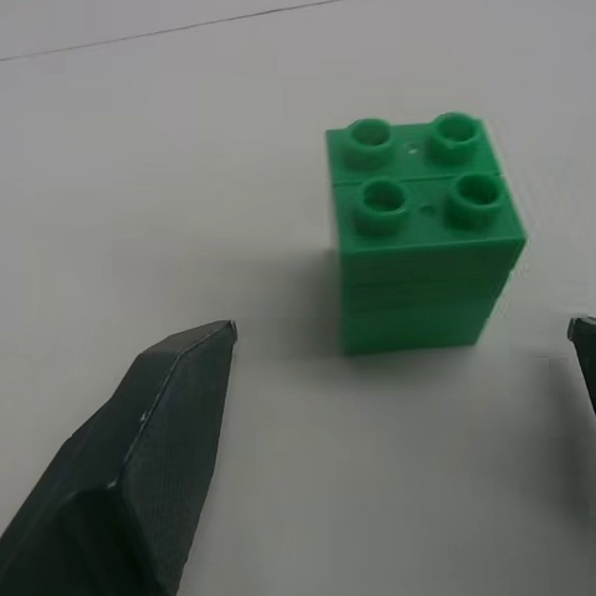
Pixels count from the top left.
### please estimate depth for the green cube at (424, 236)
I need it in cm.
Roughly 8 cm.

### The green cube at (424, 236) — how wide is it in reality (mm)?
32 mm, roughly.

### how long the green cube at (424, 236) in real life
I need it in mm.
Approximately 48 mm.

